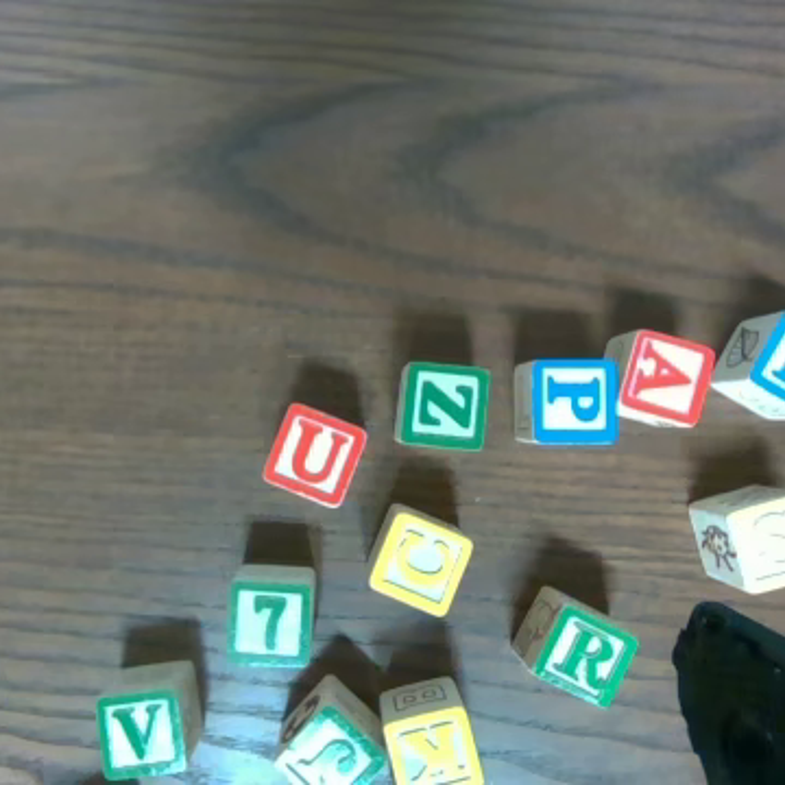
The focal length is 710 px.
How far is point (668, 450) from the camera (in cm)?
28.3
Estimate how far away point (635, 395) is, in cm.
25.4
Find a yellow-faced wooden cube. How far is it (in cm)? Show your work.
Location: (421, 552)
Edge pixels: (375, 542), (460, 577)
Size in the image = sqrt((460 - 375)^2 + (577 - 542)^2) = 92 px
Actual size: about 3.3 cm
Distance from the camera = focal length * actual size / size in the image = 710 * 3.3 / 92 = 25.5 cm
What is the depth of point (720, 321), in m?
0.285
